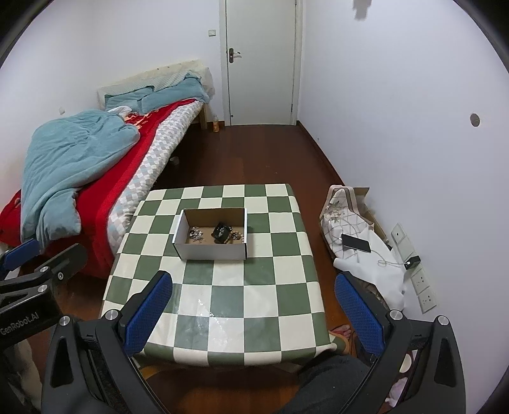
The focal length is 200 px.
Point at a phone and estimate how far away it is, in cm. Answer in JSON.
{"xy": [350, 242], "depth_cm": 80.7}
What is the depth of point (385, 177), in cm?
84.0
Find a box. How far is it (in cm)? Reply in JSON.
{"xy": [205, 219], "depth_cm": 54.6}
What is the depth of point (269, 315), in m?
0.389
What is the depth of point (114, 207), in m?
0.589
